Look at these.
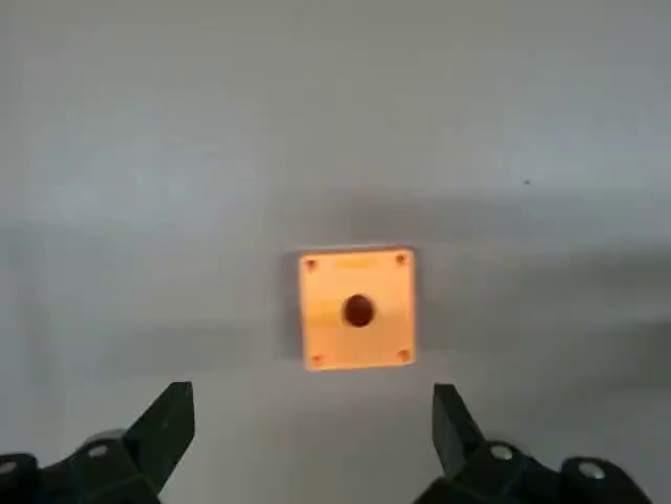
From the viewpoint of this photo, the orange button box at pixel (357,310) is 10.4 inches away.
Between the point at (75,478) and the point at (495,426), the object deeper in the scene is the point at (495,426).
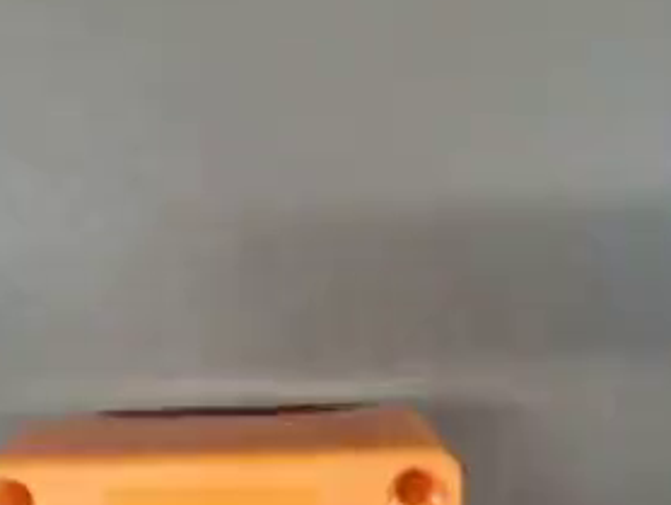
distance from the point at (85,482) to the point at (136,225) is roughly 2.6 inches
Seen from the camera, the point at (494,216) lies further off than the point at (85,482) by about 2.2 inches.
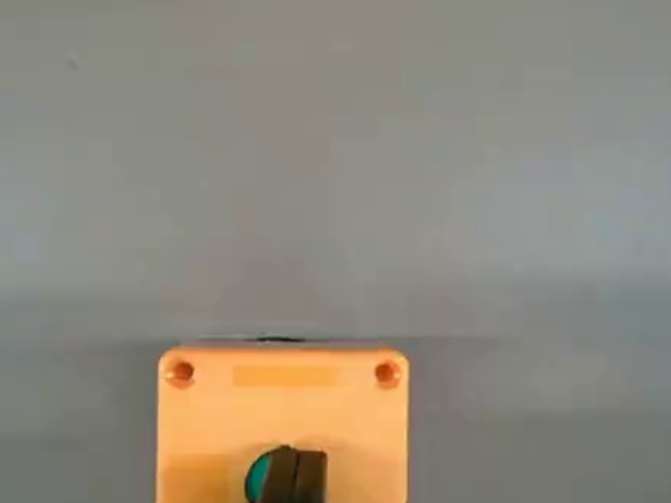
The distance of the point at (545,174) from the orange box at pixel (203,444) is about 6.8 inches.
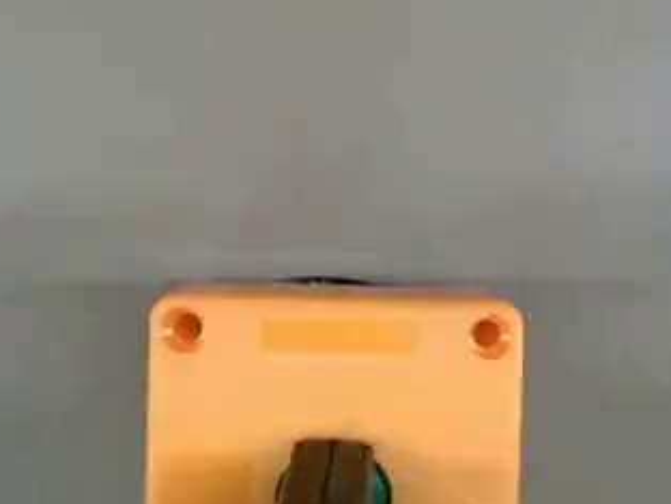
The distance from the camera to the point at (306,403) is 6.6 inches.
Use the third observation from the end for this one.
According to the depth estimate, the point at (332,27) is 7.1 inches from the camera.
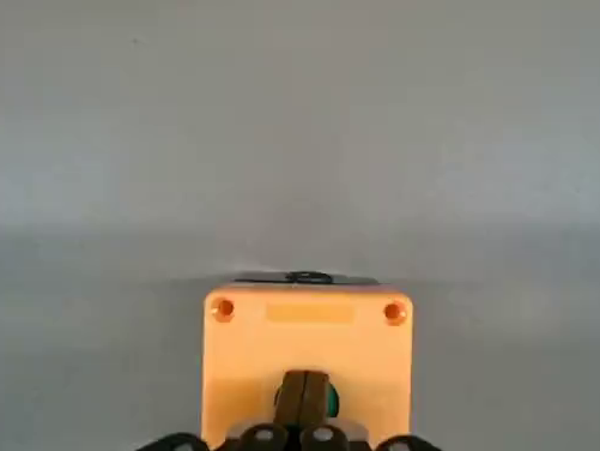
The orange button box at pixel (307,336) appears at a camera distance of 6.6 inches.
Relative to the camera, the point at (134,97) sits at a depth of 9.0 inches.
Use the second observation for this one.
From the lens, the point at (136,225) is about 7.1 inches away.
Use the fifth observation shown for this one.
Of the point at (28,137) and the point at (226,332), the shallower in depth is the point at (226,332).
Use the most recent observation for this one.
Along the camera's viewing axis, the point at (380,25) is 8.9 inches out.
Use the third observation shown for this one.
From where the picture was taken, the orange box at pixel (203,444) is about 6.6 inches away.
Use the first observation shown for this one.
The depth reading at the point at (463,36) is 10.6 inches.
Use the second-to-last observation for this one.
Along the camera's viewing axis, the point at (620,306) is 9.1 inches out.
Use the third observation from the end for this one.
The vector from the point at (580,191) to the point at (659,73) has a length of 2.4 inches.
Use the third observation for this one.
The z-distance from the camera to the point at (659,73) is 9.9 inches.
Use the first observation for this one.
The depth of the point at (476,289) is 11.5 inches.
